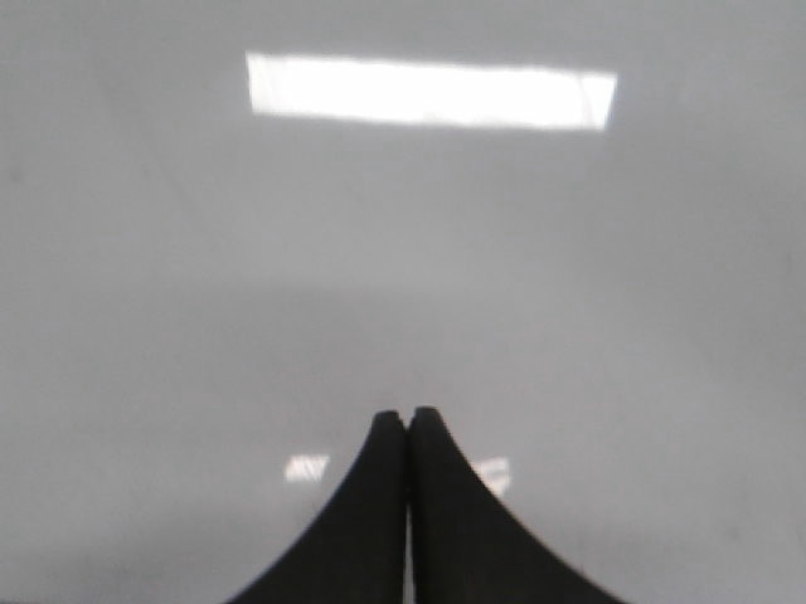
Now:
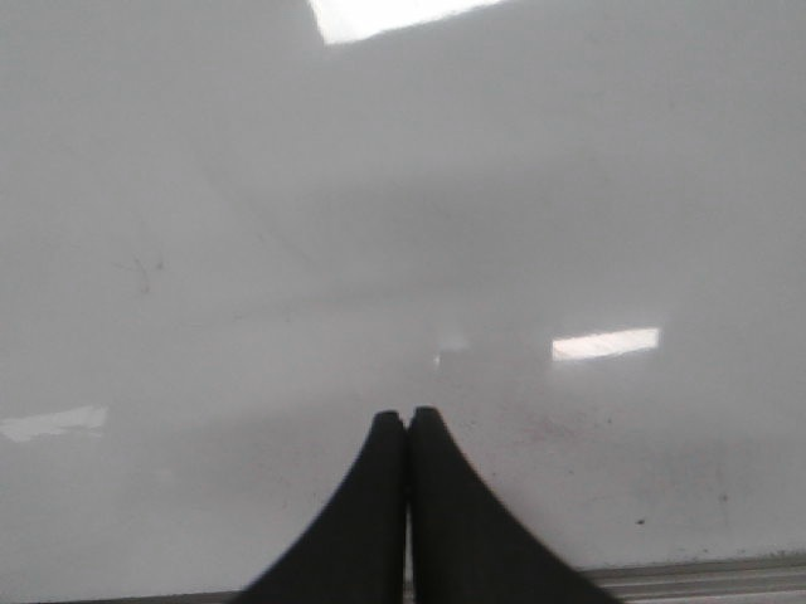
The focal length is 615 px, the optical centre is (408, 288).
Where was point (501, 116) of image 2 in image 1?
[440, 143]
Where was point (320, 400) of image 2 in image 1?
[176, 384]
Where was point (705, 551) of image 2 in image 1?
out of view
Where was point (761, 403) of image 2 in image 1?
[629, 473]
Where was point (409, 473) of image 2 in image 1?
on the gripper
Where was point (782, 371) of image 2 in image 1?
[653, 445]
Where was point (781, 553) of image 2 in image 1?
out of view
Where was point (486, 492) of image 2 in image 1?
on the gripper
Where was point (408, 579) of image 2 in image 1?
on the gripper
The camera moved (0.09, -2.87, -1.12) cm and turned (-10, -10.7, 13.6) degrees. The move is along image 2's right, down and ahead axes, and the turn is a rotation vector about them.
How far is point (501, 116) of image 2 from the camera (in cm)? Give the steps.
In image 1: (440, 143)
Lens distortion: small
Corrected for the turn = (440, 143) rotated by (10, 10.7, -13.6) degrees = (510, 1)
Disparity in y = 1 − 116 = -115 px
Pixels from centre = 1 − 288 = -287 px
Depth = (focal length × move down − pixels from centre × move ahead) ÷ disparity = (615 × (-2.87) − (-287) × (-1.12)) ÷ (-115) = (-1765.05 − 321.44) ÷ (-115) = -2086.49 ÷ (-115) = 18.1 cm
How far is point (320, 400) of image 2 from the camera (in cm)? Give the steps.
In image 1: (176, 384)
Lens distortion: small
Corrected for the turn = (176, 384) rotated by (10, 10.7, -13.6) degrees = (316, 310)
Disparity in y = 310 − 400 = -90 px
Pixels from centre = 310 − 288 = 22 px
Depth = (focal length × move down − pixels from centre × move ahead) ÷ disparity = (615 × (-2.87) − 22 × (-1.12)) ÷ (-90) = (-1765.05 − (-24.64)) ÷ (-90) = -1740.41 ÷ (-90) = 19.3 cm
